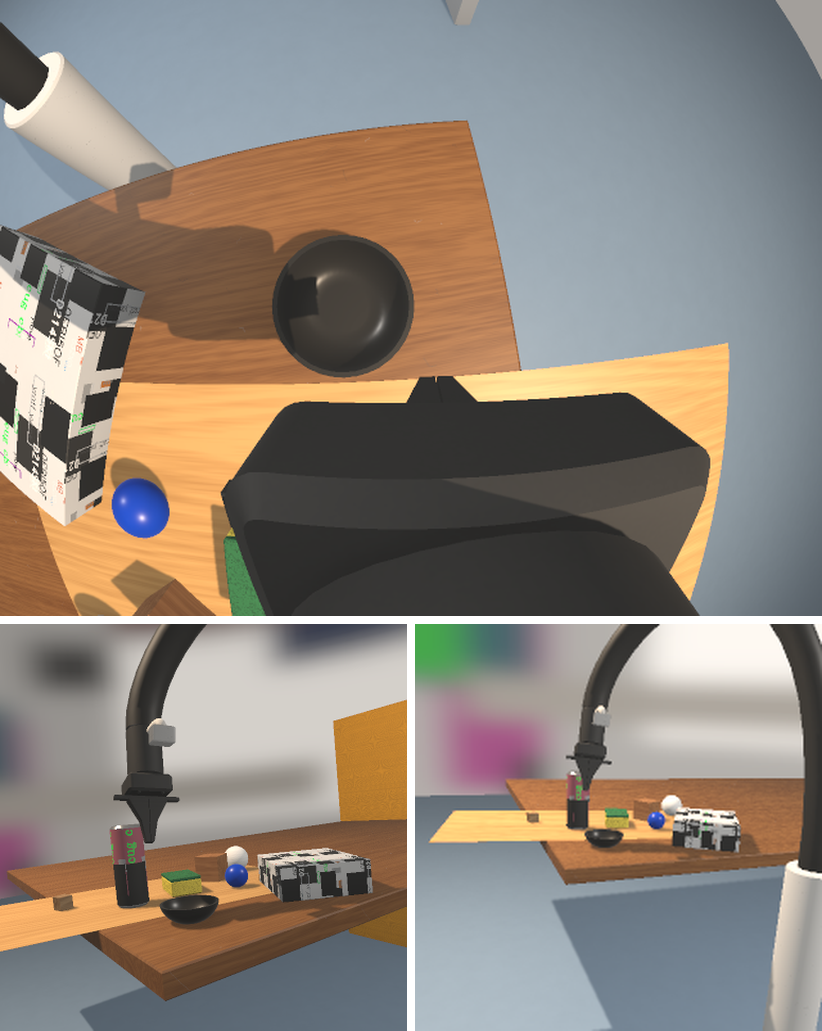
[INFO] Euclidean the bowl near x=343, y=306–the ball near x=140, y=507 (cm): 19.0
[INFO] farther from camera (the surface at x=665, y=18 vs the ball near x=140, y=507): surface at x=665, y=18
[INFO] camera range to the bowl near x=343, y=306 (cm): 23.2
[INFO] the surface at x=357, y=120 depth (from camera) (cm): 94.6
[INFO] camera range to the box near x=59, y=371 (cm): 15.9
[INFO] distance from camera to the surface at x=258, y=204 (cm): 23.3
